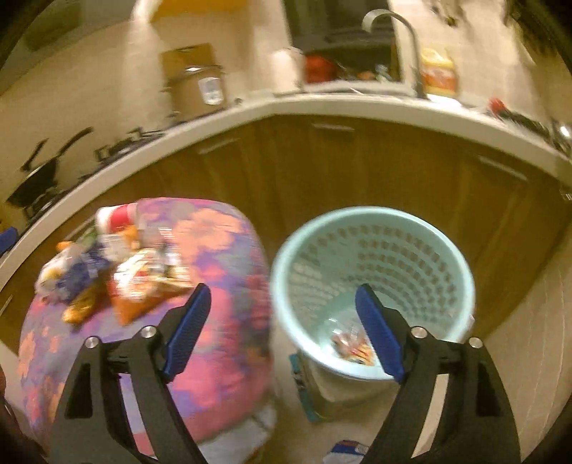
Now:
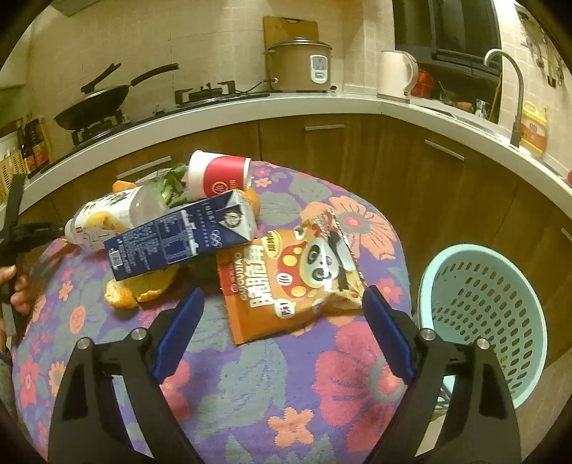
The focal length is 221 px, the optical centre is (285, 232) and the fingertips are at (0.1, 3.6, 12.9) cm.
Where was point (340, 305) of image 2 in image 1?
[170, 289]
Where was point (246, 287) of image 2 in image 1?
[121, 289]
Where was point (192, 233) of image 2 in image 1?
[93, 266]
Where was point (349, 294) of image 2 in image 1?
[172, 281]
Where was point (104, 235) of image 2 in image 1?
[57, 283]
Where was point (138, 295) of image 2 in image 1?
[79, 312]
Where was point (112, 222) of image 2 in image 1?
[57, 273]
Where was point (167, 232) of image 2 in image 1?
[80, 269]
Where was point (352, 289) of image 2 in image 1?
[174, 277]
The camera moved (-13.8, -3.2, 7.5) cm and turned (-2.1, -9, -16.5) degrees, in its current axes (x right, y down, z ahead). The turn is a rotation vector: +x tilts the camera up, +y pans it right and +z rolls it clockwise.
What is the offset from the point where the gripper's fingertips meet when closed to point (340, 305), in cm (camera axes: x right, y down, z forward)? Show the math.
Match in image 1: (170, 289)
Lens distortion: too large to triangulate
Estimated depth: about 14.8 cm
Right of the camera: about 4.0 cm
Down from the camera: about 5.2 cm
Offset = (right, down, depth) - fingertips = (4.0, 5.2, 14.8) - (0.1, 3.6, 12.9) = (3.9, 1.6, 1.9) cm
If I closed now, would that point be between the fingertips? no
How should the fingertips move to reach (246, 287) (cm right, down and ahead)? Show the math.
Match in image 1: (121, 289)
Lens distortion: too large to triangulate
Estimated depth: about 14.7 cm
Right of the camera = (x - centre x) * depth / focal length = (246 - 285) * 14.7 / 221 = -2.6 cm
Down from the camera = (y - centre y) * depth / focal length = (287 - 232) * 14.7 / 221 = 3.7 cm
Offset = (right, down, depth) - fingertips = (-2.6, 3.7, 14.7) - (0.1, 3.6, 12.9) = (-2.7, 0.1, 1.8) cm
If I closed now, would that point be between the fingertips? no
